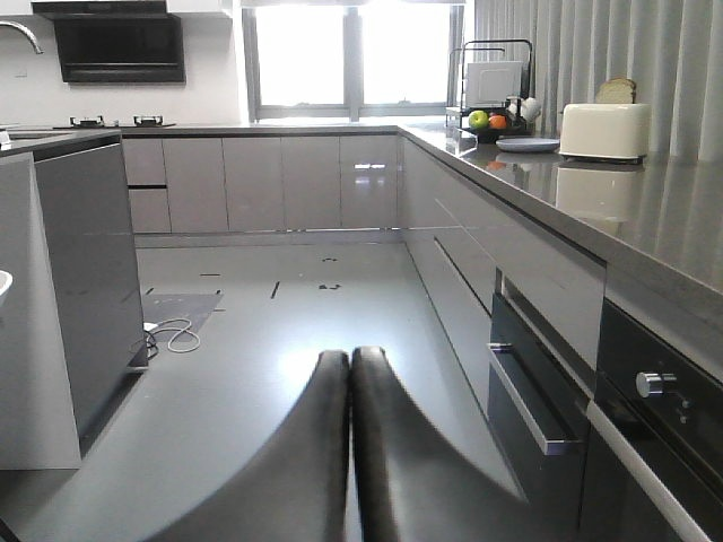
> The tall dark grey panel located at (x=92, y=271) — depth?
1.74 meters
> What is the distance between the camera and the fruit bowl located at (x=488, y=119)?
2.22 meters
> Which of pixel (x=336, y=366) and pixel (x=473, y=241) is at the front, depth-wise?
pixel (x=336, y=366)
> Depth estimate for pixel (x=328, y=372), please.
0.10 meters
